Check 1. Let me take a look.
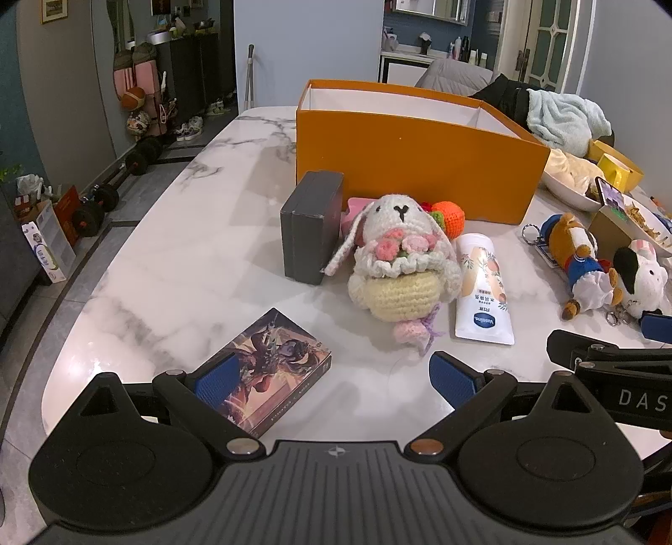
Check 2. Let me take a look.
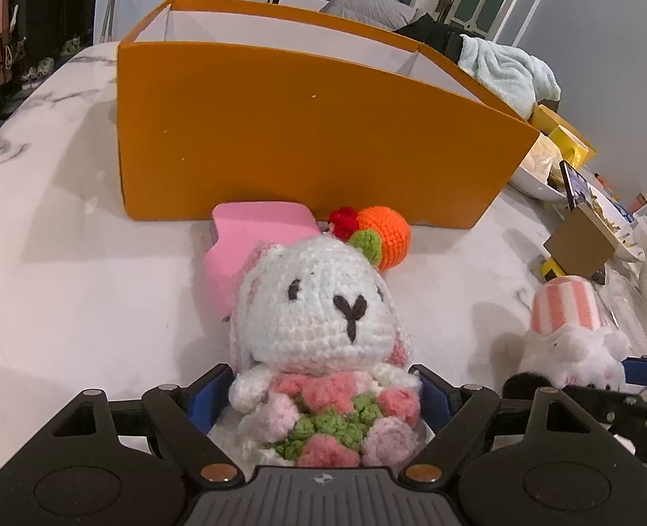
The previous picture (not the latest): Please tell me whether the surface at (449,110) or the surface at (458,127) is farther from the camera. the surface at (449,110)
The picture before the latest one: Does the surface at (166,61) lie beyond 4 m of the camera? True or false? false
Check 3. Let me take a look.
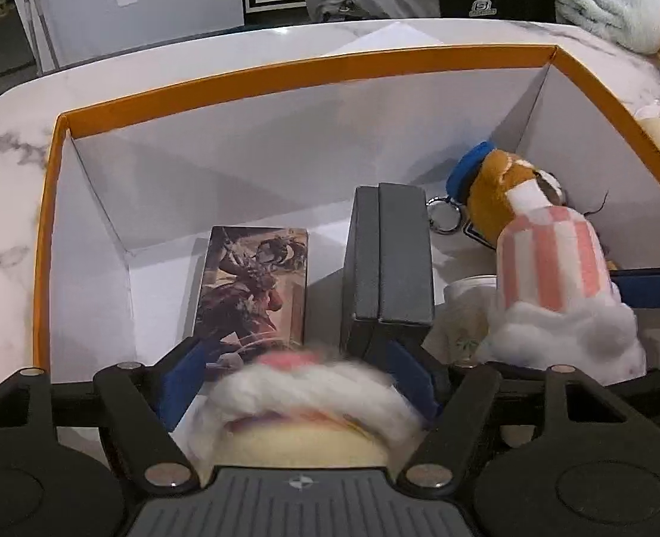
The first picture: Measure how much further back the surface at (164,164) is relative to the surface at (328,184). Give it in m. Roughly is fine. approximately 1.83 m
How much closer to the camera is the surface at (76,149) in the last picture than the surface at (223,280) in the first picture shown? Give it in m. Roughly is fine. 0.08 m
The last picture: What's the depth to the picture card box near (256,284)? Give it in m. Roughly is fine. approximately 0.23 m
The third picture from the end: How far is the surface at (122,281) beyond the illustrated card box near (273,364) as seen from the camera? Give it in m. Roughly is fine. approximately 0.07 m
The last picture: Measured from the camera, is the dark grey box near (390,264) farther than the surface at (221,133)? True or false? false
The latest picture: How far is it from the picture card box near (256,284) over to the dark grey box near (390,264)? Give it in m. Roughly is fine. approximately 0.08 m
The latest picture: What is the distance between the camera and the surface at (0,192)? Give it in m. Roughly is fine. approximately 0.29 m
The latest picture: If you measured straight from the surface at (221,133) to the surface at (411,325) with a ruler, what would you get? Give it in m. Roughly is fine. approximately 0.13 m
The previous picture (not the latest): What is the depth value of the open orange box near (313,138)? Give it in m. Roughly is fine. approximately 0.19 m
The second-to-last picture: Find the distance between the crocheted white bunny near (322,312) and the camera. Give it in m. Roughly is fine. approximately 0.11 m
